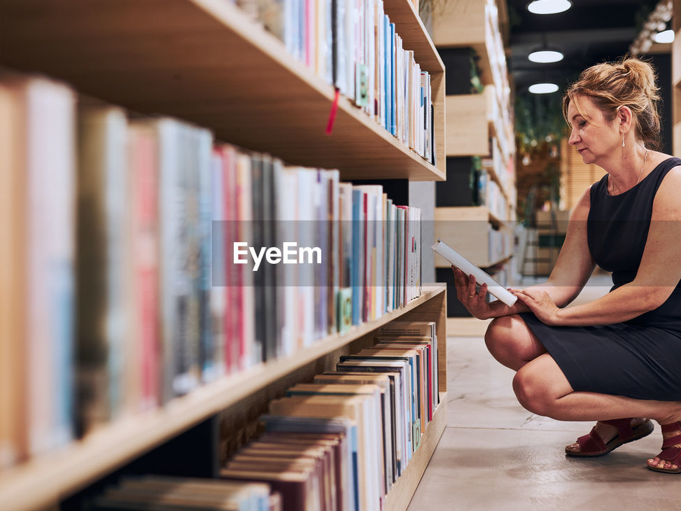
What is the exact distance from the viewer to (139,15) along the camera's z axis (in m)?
0.58

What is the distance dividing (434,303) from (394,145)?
0.88 m

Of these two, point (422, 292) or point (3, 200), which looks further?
point (422, 292)

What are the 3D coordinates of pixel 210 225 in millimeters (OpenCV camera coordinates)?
(-122, -29, 633)

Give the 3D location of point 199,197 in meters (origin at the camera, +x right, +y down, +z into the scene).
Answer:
(-0.13, -0.05, 0.60)

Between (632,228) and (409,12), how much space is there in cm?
81

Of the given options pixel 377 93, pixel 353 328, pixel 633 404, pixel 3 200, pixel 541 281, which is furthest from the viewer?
pixel 541 281

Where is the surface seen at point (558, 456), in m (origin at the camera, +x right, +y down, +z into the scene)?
(0.61, 0.56, 1.88)

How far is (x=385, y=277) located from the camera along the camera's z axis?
1.36 metres

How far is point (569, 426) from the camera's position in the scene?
86.1 inches

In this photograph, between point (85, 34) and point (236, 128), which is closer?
point (85, 34)

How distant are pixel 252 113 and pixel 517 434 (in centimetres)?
148

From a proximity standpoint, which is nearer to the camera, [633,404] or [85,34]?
[85,34]

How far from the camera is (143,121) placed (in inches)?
22.7

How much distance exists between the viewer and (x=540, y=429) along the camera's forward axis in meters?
2.14

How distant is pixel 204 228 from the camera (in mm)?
615

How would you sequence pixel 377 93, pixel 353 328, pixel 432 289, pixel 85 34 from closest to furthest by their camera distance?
pixel 85 34 < pixel 353 328 < pixel 377 93 < pixel 432 289

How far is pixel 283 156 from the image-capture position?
1.55m

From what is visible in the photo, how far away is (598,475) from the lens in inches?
67.6

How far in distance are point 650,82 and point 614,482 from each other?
107 cm

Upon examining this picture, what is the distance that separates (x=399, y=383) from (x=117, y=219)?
101 centimetres

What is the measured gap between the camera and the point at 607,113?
1.80 meters

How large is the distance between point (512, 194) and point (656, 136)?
696cm
